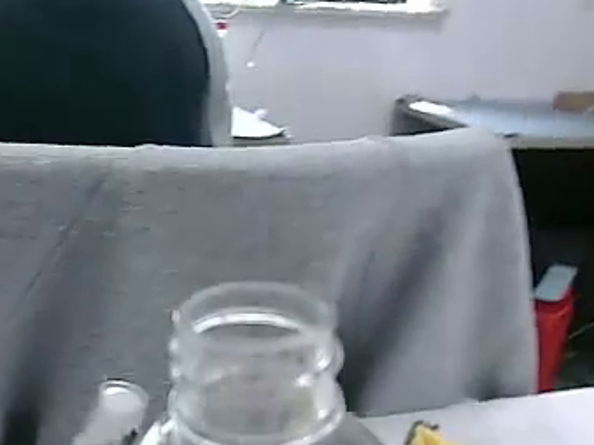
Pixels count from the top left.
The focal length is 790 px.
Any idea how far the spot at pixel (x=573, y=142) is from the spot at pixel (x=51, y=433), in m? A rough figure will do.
1.83 metres
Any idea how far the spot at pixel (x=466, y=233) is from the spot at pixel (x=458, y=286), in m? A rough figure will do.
0.04 metres
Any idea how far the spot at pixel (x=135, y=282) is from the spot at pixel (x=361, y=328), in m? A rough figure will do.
0.17 metres
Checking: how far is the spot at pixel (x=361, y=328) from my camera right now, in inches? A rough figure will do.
21 inches
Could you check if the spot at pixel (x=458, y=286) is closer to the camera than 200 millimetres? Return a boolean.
False
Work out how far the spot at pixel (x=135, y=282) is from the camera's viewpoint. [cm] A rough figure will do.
45 centimetres
